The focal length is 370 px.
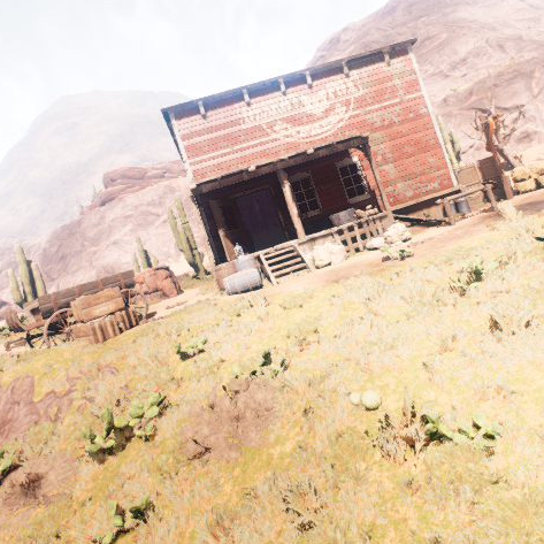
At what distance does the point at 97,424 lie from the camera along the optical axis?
6238 millimetres

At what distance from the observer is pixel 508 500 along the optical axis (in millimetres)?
3152

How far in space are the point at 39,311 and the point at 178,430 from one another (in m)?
6.79

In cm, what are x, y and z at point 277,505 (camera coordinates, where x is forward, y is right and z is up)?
(393, 4, -228)

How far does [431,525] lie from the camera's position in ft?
10.8

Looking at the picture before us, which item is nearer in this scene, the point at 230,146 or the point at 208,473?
the point at 208,473

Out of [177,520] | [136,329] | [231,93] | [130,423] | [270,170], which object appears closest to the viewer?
[177,520]

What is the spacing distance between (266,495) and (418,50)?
4906 cm

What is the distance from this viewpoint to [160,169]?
59.6m

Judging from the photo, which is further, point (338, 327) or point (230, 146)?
point (230, 146)

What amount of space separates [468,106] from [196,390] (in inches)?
1234

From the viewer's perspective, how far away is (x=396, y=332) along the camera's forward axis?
543cm

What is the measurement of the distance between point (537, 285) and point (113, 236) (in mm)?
45466

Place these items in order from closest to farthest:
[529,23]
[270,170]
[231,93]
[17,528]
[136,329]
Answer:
[17,528]
[136,329]
[270,170]
[231,93]
[529,23]

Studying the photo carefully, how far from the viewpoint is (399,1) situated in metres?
51.3

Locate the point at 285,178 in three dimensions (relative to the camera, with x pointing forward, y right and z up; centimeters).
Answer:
(1211, 44, 316)

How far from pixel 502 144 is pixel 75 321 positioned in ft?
69.4

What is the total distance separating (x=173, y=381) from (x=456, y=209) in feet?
41.6

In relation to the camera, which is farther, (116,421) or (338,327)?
(338,327)

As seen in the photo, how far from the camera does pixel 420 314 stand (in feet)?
19.1

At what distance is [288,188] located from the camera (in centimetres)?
1211

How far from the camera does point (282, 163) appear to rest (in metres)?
11.8

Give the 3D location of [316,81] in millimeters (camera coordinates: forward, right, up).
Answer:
(13924, 1756, 7564)
